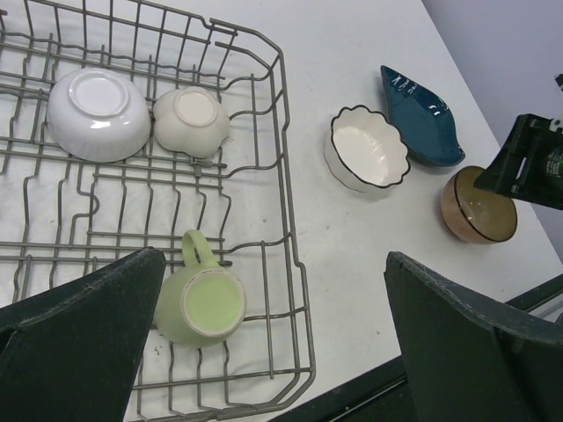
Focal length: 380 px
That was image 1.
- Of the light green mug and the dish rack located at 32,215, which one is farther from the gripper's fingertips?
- The dish rack
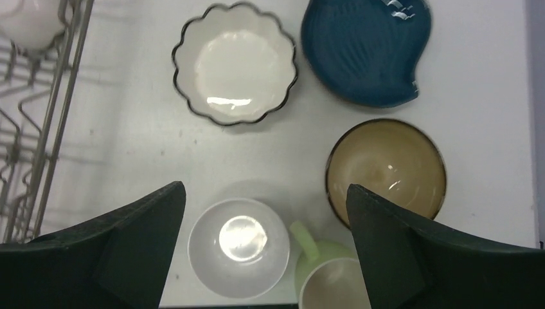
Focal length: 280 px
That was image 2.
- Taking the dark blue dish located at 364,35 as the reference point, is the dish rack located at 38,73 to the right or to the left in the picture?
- Left
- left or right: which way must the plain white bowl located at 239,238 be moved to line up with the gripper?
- Right
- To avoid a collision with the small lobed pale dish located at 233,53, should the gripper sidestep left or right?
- Right
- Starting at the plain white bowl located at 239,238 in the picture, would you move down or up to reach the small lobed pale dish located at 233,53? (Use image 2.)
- Up
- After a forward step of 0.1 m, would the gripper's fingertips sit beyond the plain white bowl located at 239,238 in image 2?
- Yes
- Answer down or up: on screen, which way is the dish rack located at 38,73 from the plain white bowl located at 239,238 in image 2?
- Up
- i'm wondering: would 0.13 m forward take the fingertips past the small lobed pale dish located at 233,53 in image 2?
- No
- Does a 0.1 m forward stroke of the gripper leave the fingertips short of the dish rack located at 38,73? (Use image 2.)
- Yes
